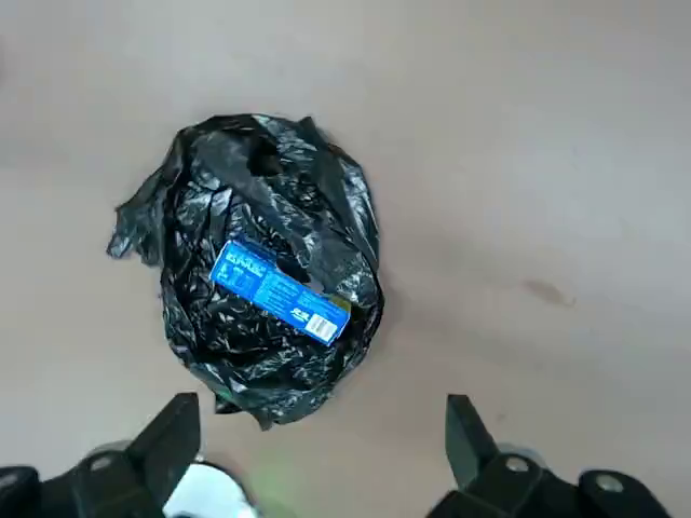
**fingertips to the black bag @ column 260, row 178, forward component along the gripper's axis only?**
0.300 metres

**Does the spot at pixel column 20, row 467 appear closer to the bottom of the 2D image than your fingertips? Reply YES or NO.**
YES

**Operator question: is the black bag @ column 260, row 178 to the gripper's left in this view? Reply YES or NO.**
YES

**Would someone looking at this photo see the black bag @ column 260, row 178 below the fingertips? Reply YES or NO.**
NO

